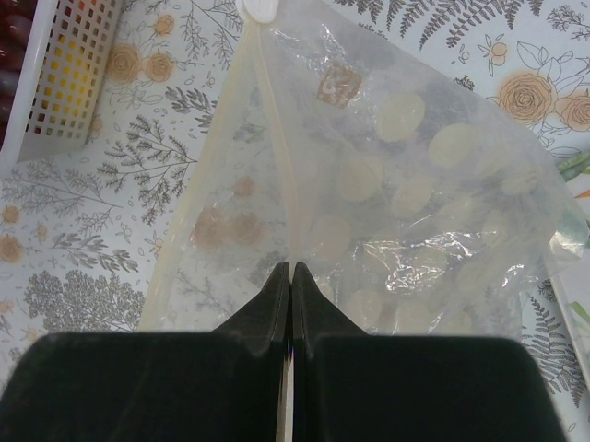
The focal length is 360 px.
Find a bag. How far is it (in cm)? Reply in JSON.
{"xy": [351, 163], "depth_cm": 33.1}
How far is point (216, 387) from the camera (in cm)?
3.2
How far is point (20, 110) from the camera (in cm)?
25.5
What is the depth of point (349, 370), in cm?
3.2
